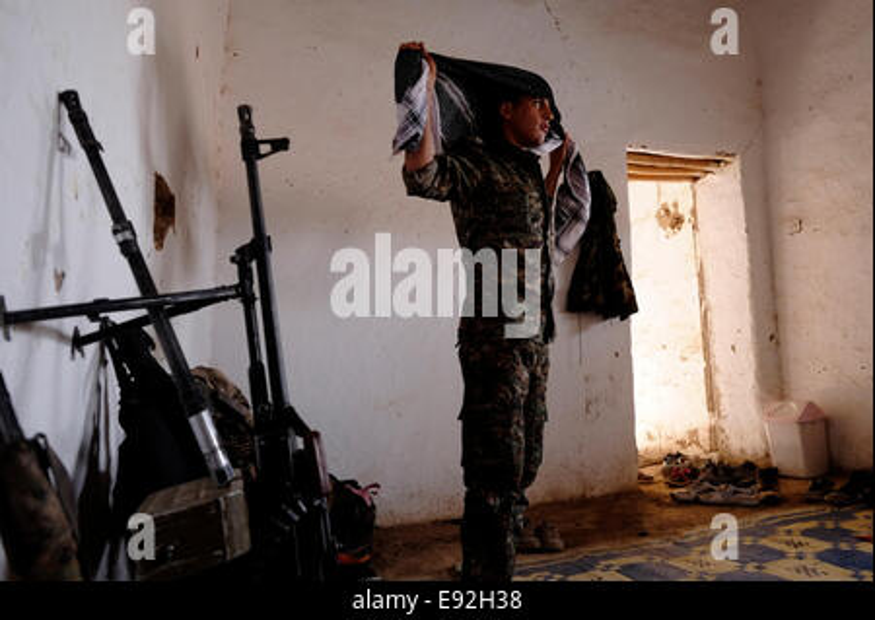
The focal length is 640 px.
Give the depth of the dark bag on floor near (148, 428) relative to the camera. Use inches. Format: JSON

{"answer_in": 61.7}

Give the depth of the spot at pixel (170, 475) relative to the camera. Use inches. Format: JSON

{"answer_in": 60.7}

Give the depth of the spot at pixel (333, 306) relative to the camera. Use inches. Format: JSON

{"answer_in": 121.0}

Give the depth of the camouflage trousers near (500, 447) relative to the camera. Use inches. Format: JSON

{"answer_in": 81.4}

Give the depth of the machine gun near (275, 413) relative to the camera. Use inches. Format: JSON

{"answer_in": 69.6}

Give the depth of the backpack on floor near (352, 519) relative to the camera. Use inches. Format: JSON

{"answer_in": 96.8}

